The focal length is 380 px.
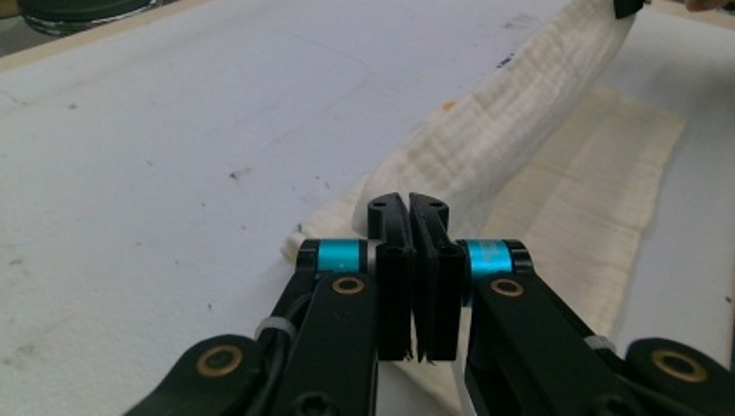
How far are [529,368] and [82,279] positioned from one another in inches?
8.15

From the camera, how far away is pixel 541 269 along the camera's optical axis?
193 millimetres

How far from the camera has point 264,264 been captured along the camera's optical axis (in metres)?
0.190

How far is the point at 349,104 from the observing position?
28.8cm

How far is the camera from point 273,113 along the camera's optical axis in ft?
0.908

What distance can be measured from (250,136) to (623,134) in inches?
10.54

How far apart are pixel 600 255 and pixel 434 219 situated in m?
0.152

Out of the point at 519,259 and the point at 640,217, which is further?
the point at 640,217

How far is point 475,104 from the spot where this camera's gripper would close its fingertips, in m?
0.112

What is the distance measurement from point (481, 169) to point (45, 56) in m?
0.383

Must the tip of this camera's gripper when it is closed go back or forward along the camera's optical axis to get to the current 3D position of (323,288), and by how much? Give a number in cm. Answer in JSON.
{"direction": "back", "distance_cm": 4.2}

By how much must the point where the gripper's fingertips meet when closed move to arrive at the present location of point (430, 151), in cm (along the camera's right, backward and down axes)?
(2.0, -6.4, -3.4)

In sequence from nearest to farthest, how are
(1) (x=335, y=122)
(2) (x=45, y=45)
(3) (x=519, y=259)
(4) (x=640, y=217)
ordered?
(3) (x=519, y=259) < (4) (x=640, y=217) < (1) (x=335, y=122) < (2) (x=45, y=45)

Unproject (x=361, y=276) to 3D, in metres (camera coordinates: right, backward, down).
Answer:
(-0.001, -0.076, 0.014)

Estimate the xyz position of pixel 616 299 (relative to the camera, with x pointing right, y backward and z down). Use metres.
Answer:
(0.122, -0.183, 0.045)

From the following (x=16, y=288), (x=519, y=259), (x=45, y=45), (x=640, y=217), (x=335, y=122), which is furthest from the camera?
(x=45, y=45)

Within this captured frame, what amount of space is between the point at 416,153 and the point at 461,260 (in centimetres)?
10.3

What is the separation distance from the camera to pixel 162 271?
185mm

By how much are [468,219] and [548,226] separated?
51 millimetres

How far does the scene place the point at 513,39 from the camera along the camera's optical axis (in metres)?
0.375

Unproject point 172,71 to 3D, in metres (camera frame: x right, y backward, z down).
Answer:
(-0.164, -0.315, -0.115)

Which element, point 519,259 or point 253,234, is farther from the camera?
point 253,234

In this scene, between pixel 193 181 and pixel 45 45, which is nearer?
pixel 193 181

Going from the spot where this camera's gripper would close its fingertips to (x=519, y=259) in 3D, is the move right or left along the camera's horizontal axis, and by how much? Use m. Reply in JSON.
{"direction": "right", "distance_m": 0.024}

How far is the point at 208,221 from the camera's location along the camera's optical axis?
20.8 cm

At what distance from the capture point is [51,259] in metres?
0.188

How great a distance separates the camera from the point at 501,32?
0.385 meters
